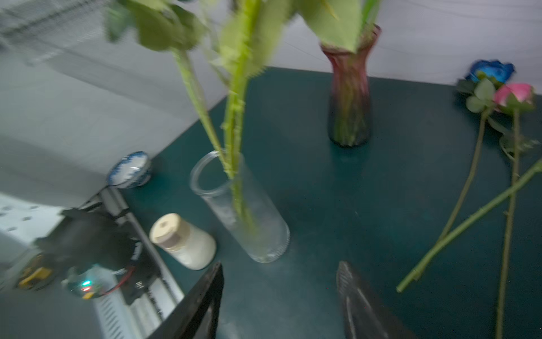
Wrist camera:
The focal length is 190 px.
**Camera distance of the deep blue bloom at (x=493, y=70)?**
~41 centimetres

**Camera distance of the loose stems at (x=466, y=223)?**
~29 centimetres

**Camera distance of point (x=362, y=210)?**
~35 centimetres

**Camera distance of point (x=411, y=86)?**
~52 centimetres

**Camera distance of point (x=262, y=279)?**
~32 centimetres

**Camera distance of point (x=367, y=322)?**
~7 centimetres

